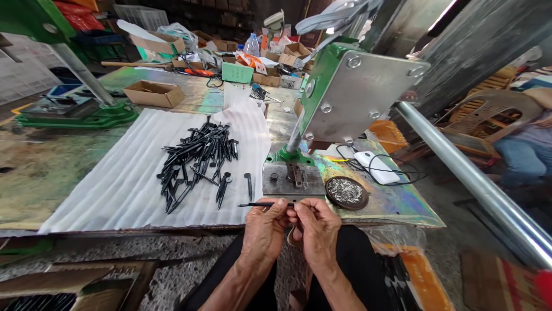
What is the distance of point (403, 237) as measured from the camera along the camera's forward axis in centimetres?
67.2

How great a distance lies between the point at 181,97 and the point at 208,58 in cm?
48.9

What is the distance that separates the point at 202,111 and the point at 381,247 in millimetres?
986

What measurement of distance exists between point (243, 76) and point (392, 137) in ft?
4.30

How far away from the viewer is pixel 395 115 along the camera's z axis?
4.599 feet

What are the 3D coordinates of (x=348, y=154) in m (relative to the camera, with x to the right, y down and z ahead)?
(0.257, -0.005, 0.552)

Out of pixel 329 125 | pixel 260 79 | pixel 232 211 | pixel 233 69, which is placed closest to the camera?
pixel 329 125

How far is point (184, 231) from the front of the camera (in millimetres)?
468

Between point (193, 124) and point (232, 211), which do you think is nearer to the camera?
point (232, 211)

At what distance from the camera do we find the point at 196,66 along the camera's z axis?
83.5 cm

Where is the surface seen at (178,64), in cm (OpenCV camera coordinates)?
(-53.4, -66.8, 82.2)

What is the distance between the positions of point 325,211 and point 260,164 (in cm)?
25.5

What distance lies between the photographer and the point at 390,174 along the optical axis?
47.8 cm

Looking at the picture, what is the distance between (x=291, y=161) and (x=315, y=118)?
27.9 cm

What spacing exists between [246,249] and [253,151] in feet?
1.08

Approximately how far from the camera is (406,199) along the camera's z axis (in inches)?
18.18

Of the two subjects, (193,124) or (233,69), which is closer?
(193,124)

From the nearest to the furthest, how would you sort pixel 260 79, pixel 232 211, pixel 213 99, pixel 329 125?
pixel 329 125 → pixel 232 211 → pixel 213 99 → pixel 260 79

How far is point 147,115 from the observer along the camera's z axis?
51.2cm

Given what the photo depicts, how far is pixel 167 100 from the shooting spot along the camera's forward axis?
559mm

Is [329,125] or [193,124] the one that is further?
[193,124]

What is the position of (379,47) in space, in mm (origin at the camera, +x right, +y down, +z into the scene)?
(79, -110, 112)

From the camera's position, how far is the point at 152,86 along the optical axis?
1.918 ft
